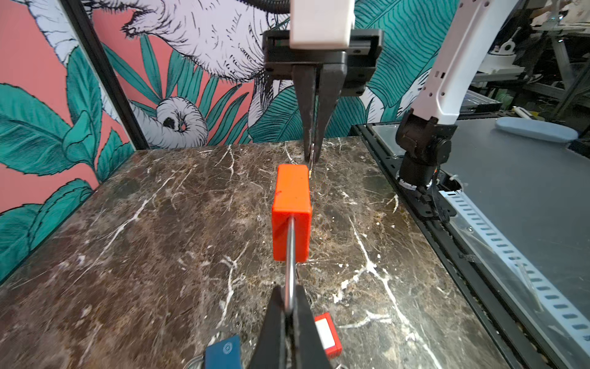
Between the surface at (x=405, y=351) and the surface at (x=355, y=42), the lens is nearest to the surface at (x=355, y=42).
Judging by eye, the padlock at pixel (x=224, y=354) is 23.8 centimetres from the camera.
The distance from the padlock at pixel (x=224, y=354) to the surface at (x=355, y=42) is 33.0 centimetres.
The distance between the lens and the surface at (x=387, y=196) is 44.6 centimetres.
The surface at (x=230, y=52) sits 58.3 centimetres from the camera.
The surface at (x=314, y=176) appears at a camera distance of 51.2 centimetres.
The estimated depth of the surface at (x=303, y=51) from the camera is 16.9 centimetres.
The segment joining the surface at (x=303, y=51) and the surface at (x=230, y=52) has a length of 50.8 centimetres.
